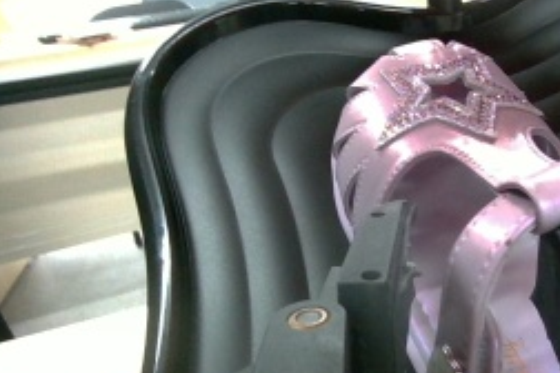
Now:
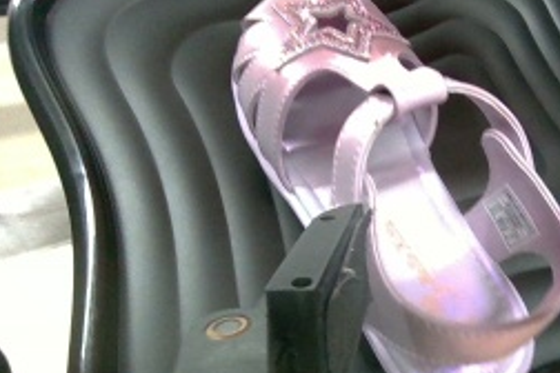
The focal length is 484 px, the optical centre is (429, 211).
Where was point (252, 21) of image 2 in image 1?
[358, 89]
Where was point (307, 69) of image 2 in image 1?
[416, 150]
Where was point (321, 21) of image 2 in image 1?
[435, 89]
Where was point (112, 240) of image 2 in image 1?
[185, 338]
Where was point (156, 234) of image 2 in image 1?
[233, 333]
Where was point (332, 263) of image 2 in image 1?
on the gripper
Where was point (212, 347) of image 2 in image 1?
on the gripper
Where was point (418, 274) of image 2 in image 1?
out of view
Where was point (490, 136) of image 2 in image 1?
out of view
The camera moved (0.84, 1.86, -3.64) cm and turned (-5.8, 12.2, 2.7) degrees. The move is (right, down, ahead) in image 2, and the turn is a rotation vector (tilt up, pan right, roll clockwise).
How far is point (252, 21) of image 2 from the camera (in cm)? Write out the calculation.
In image 1: (358, 89)
Lens distortion: small
With the camera's turn undone = (358, 89) rotated by (5.8, -12.2, -2.7) degrees = (236, 33)
Shift in x = 236 - 252 = -16 px
Pixels from centre = 236 - 429 = -193 px
Depth = (focal length × move right - pixels from centre × move ahead) / shift = (484 × 0.84 - (-193) × (-3.64)) / (-16) = (406.56 - 702.52) / (-16) = -295.96 / (-16) = 18.5 cm
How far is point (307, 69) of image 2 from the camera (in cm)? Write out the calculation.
In image 1: (416, 150)
Lens distortion: small
With the camera's turn undone = (416, 150) rotated by (5.8, -12.2, -2.7) degrees = (305, 100)
Shift in y = 100 - 69 = 31 px
Pixels from centre = 100 - 211 = -111 px
Depth = (focal length × move down - pixels from centre × move ahead) / shift = (484 × 1.86 - (-111) × (-3.64)) / 31 = (900.24 - 404.04) / 31 = 496.2 / 31 = 16.0 cm
